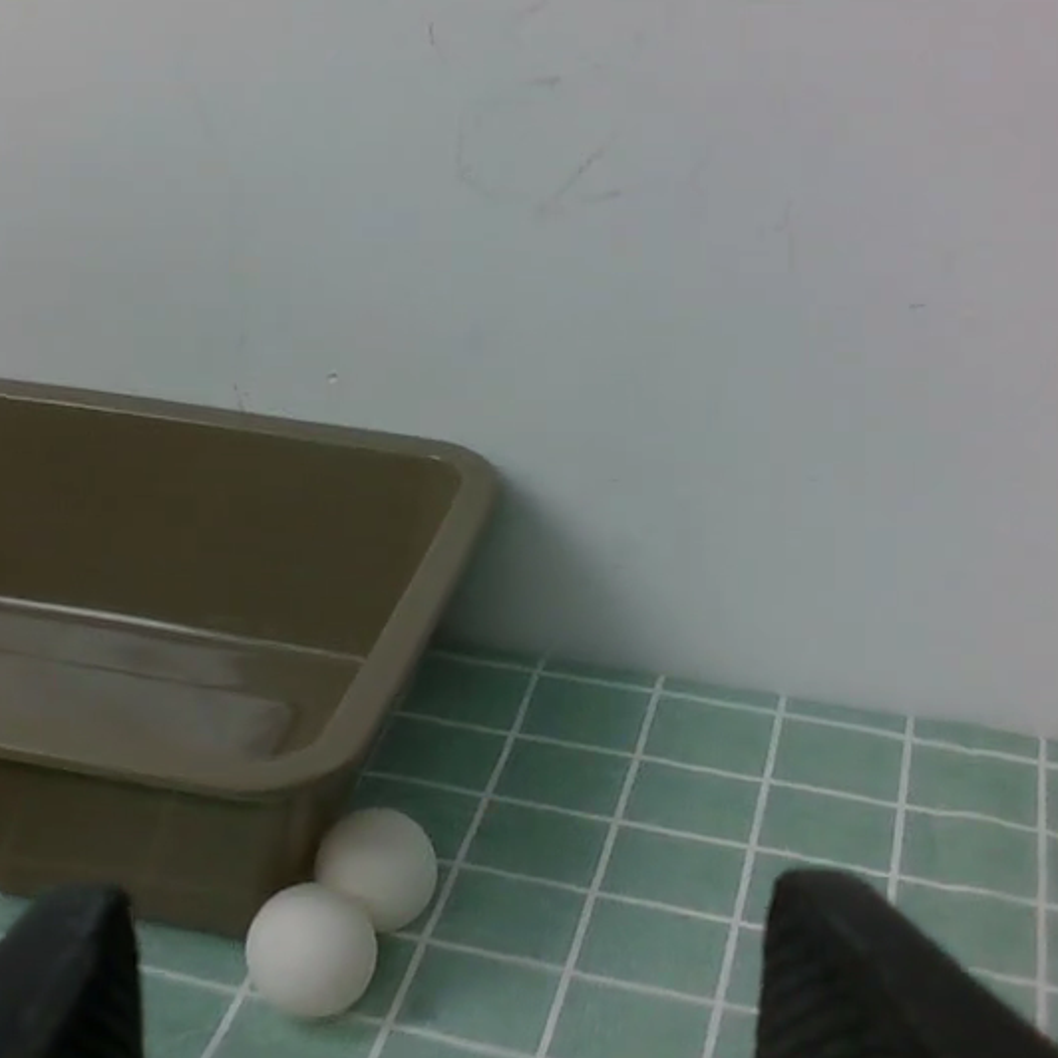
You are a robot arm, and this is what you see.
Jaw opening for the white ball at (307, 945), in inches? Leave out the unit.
1.6
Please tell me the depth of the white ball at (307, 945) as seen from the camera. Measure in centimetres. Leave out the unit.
55.4
